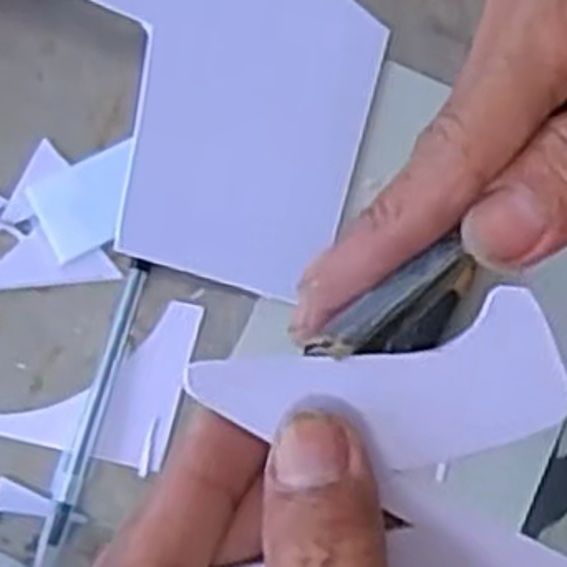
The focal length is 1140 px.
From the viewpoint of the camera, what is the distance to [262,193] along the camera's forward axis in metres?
0.497

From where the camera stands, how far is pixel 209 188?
493mm

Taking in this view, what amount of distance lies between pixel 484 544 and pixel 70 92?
1.095ft

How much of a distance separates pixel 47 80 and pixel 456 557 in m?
0.341

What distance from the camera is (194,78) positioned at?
19.67 inches

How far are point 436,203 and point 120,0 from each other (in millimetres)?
285

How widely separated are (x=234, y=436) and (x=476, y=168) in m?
0.079

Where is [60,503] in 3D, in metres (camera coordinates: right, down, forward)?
(-0.089, 0.087, 0.466)

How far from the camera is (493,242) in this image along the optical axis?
10.02 inches

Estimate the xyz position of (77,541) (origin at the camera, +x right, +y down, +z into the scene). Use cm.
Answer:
(-8.3, 10.4, 47.5)

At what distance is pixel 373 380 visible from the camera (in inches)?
9.85

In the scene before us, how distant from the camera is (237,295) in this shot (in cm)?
49.6

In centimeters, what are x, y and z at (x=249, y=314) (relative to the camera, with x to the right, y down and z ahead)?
(-1.5, 1.3, 49.7)

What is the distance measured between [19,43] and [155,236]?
120 mm

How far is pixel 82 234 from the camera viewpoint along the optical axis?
0.498m

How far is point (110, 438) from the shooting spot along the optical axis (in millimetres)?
482

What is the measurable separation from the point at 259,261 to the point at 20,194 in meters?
0.110

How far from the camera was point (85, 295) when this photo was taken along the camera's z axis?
495 mm
